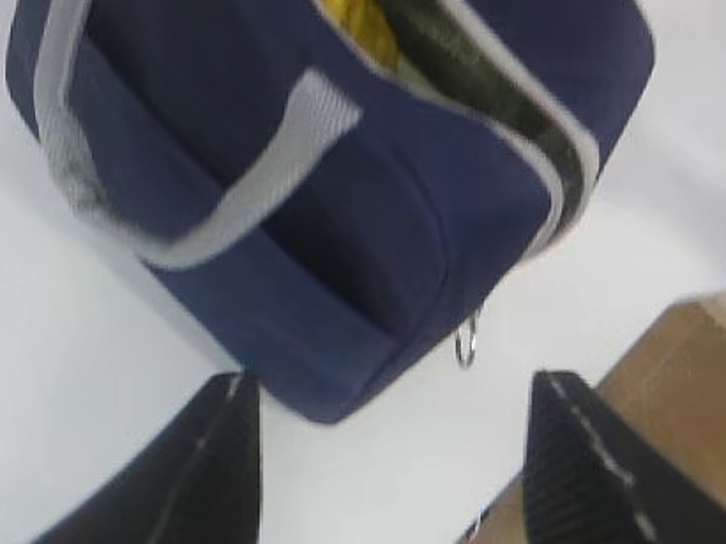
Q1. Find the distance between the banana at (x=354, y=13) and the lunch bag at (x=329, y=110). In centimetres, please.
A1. ~8.9 cm.

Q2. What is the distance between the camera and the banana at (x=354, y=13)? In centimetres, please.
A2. ~30.5 cm.

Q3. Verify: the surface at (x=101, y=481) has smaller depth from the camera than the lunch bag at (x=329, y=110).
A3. No.

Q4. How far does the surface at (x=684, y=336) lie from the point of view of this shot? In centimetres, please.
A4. ~138.4 cm.

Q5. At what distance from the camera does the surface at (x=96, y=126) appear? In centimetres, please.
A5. ~32.5 cm.

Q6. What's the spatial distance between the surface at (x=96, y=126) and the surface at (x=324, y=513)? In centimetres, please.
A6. ~19.6 cm.

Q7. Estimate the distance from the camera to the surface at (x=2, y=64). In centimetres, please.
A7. ~43.5 cm.

